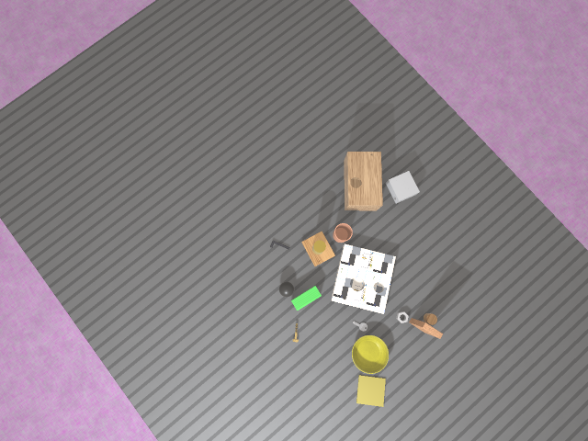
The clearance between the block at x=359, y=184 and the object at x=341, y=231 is 4.5 cm.
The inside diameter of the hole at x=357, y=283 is 3.7 cm.
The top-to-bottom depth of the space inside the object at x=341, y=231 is 5.5 cm.
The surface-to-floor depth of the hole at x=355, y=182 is 1.2 cm.
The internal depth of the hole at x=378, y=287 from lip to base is 1.7 cm.
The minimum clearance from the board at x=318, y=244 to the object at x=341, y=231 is 2.0 cm.
